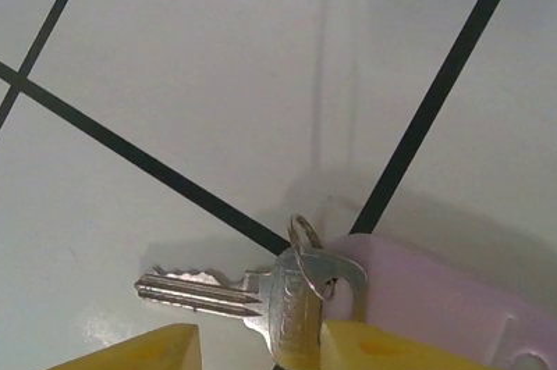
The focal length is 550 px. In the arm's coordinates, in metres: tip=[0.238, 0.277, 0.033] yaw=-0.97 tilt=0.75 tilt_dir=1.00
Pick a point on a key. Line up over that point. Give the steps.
Key: pixel (291, 306)
Spot straight below the gripper: (288, 339)
Gap right in the image ≈ 0.002 m
Gap up in the image ≈ 0.006 m
Image right, in the arm's axes = (cos(yaw), sin(yaw)) = (cos(-0.97), sin(-0.97)) = (0.565, -0.825)
Image up, in the arm's axes = (-sin(yaw), cos(yaw)) = (0.825, 0.565)
Move = gap right × image right + gap up × image up = 0.002 × (0.565, -0.825) + 0.006 × (0.825, 0.565) = (0.006, 0.002) m
Goal = tip + move = (0.238, 0.277) + (0.006, 0.002) = (0.244, 0.279) m
Length of the move = √(0.006² + 0.002²) = 0.006 m
Lined up before the move (within 0.02 m)? 0.006 < 0.02, so yes
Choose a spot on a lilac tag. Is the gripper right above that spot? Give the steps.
Lilac tag: pixel (451, 306)
Spot straight below the gripper: (288, 339)
Gap right in the image ≈ 0.031 m
Gap up in the image ≈ 0.006 m
Image right, in the arm's axes = (cos(yaw), sin(yaw)) = (cos(-0.97), sin(-0.97)) = (0.565, -0.825)
Image up, in the arm's axes = (-sin(yaw), cos(yaw)) = (0.825, 0.565)
Move = gap right × image right + gap up × image up = 0.031 × (0.565, -0.825) + 0.006 × (0.825, 0.565) = (0.022, -0.022) m
Goal = tip + move = (0.238, 0.277) + (0.022, -0.022) = (0.260, 0.255) m
Length of the move = √(0.022² + (-0.022)²) = 0.031 m
Lined up (within 0.02 m)? 0.031 ≥ 0.02, so no
